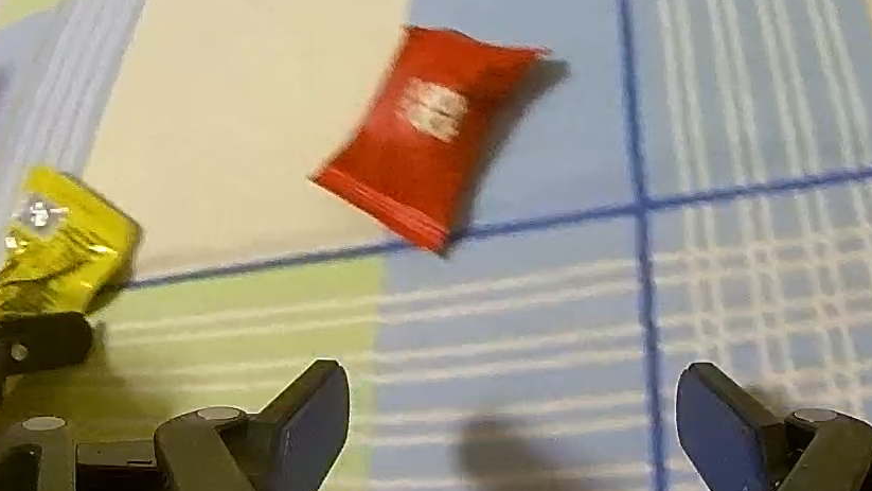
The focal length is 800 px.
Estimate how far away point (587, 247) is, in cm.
20.7
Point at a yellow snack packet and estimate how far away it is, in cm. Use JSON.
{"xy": [68, 241], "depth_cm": 26.2}
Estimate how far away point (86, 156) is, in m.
0.30
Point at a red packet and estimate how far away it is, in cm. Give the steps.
Location: (409, 164)
Edges: (375, 218), (471, 38)
Apparent size = √((471 - 375)² + (218 - 38)²) = 204 px
Real size ≈ 5.9 cm
Distance = focal length · real size / apparent size = 800 · 5.9 / 204 = 23.1 cm
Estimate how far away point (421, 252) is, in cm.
22.4
